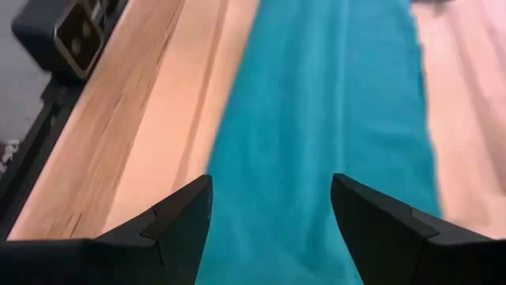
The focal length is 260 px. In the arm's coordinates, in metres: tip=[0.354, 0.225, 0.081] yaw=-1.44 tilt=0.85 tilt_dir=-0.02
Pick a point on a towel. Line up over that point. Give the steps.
Towel: at (332, 142)
Where the gripper would land: (247, 224)
Offset right in the picture: about 0.075 m
Offset up in the picture: about 0.072 m
Picture right, in the arm's axes = (cos(yaw), sin(yaw)) = (cos(-1.44), sin(-1.44)) = (0.130, -0.991)
Picture up, in the arm's axes = (-sin(yaw), cos(yaw)) = (0.991, 0.130)
Move = offset right * picture right + offset up * picture up = 0.075 * (0.130, -0.991) + 0.072 * (0.991, 0.130) = (0.081, -0.065) m
Target = tip + move = (0.354, 0.225) + (0.081, -0.065) = (0.435, 0.160) m
Distance to move = sqrt(0.081^2 + (-0.065)^2) = 0.104 m
Lined up before moving (within 0.02 m)? 0.104 >= 0.02, so no
